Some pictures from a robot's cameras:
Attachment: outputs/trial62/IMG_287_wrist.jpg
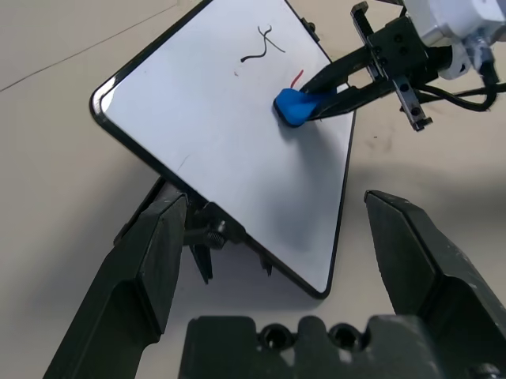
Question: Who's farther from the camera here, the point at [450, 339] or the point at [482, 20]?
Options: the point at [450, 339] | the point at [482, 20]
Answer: the point at [482, 20]

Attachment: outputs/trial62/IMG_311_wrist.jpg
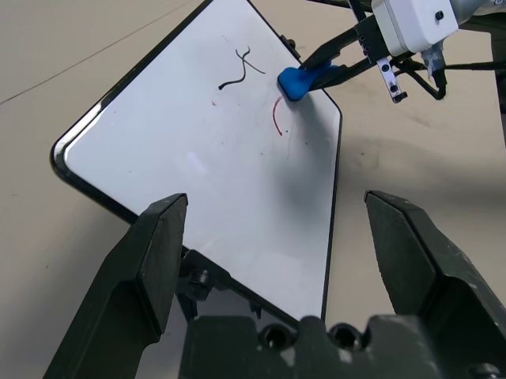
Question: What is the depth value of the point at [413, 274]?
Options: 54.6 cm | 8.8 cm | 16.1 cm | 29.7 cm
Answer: 8.8 cm

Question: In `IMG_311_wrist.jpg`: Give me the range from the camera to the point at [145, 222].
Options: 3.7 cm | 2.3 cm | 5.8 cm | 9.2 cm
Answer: 9.2 cm

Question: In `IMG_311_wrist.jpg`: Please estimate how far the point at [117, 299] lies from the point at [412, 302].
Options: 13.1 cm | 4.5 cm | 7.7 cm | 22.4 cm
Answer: 7.7 cm

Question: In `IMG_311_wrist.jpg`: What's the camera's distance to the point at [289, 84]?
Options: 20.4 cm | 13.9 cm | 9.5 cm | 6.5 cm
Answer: 20.4 cm

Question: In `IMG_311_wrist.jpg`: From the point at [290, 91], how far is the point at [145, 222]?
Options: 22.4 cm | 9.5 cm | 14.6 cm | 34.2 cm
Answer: 14.6 cm

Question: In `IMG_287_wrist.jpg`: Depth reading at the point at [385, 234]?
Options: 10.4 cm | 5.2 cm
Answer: 10.4 cm

